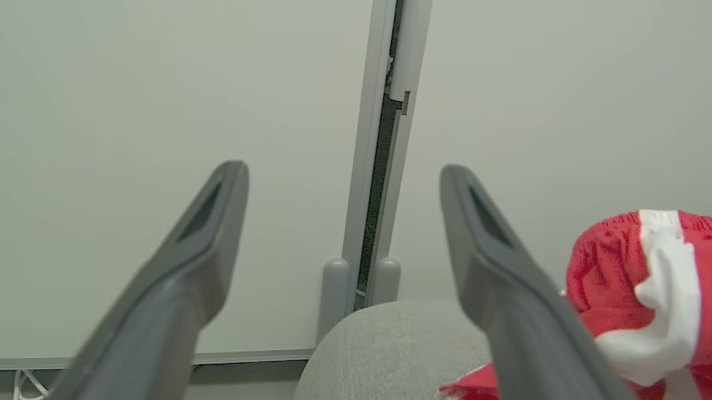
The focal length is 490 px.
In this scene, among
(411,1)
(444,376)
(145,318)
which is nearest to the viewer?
(145,318)

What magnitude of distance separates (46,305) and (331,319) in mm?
404

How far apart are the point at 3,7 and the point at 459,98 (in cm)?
56.7

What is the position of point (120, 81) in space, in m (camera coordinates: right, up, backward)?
(-0.287, 0.143, -0.575)

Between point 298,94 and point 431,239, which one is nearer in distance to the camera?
point 298,94

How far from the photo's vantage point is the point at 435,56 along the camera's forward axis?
0.641 m

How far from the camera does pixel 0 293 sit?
0.654m

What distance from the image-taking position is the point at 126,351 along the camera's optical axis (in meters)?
0.065

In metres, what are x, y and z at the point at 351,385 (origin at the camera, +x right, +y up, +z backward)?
(-0.004, -0.144, -0.394)

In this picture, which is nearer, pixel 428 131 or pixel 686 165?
pixel 428 131

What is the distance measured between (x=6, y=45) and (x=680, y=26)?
0.878m

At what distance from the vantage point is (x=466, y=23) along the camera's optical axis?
627 millimetres

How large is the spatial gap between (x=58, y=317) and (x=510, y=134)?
691mm

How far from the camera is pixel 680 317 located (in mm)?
203

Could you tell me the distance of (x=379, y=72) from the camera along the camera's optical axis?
0.639 meters

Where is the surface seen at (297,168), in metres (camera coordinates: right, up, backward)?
(-0.082, 0.043, -0.670)

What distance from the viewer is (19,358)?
0.700m

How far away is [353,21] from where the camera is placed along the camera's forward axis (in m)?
0.603

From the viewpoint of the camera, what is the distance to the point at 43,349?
702 mm

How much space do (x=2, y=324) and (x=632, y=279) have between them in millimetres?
770

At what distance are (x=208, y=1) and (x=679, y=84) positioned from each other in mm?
678

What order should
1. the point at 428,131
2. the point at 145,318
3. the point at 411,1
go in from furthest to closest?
the point at 428,131 > the point at 411,1 > the point at 145,318
